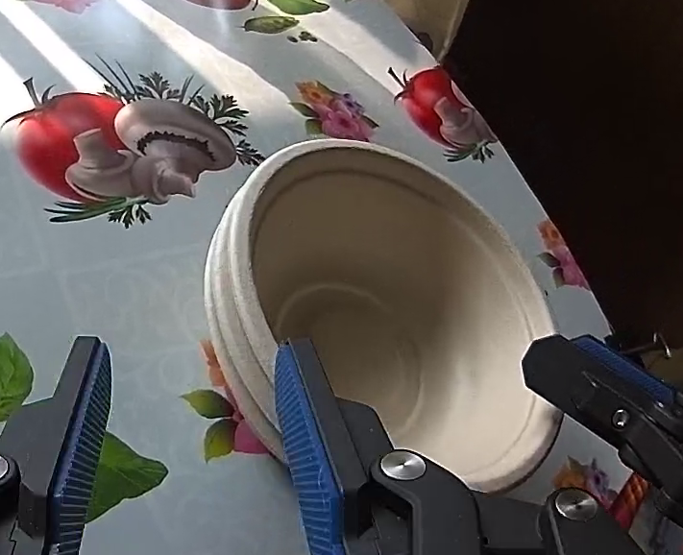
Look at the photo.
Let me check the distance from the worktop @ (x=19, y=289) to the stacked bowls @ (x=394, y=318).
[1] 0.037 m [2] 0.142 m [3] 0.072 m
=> [2]
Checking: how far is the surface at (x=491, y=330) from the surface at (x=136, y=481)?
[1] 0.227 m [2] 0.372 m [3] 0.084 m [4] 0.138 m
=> [4]
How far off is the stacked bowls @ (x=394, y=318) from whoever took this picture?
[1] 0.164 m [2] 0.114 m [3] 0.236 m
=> [3]
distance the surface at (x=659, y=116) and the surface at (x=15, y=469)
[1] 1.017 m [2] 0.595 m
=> [1]
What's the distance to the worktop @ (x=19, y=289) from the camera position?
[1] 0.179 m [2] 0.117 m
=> [1]
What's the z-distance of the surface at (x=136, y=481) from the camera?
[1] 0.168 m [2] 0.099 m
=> [1]
